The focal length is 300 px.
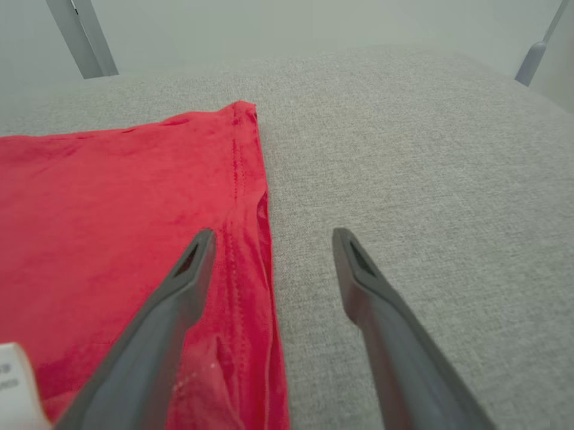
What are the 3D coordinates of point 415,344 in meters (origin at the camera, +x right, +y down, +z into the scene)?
(0.027, 0.028, 0.065)

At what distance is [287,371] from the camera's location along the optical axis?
106mm

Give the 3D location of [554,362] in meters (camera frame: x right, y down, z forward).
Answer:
(0.098, 0.054, 0.111)

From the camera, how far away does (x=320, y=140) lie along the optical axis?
19.6cm

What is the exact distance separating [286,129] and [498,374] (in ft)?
0.551

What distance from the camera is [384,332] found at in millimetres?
70

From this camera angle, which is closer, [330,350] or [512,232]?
[330,350]

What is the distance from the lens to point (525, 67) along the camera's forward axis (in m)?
0.742

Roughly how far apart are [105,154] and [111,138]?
0.013 meters

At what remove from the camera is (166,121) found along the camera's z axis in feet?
0.622

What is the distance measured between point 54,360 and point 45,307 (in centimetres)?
2.5

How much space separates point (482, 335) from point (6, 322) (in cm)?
18.7

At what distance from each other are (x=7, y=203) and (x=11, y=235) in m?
0.027

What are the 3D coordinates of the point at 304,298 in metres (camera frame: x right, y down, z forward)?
(0.007, 0.034, 0.123)

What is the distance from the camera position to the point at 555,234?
0.150 meters

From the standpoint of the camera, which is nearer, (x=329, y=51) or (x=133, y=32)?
(x=329, y=51)

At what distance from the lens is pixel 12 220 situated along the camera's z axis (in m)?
0.140

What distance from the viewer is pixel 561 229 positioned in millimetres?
153

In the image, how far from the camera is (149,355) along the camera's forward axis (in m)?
0.061

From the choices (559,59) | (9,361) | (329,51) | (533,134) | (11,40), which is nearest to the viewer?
(9,361)

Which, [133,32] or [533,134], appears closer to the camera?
[533,134]

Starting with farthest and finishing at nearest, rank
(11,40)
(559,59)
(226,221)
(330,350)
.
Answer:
(559,59) > (11,40) > (226,221) > (330,350)

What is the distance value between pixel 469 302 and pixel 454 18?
73.5 cm
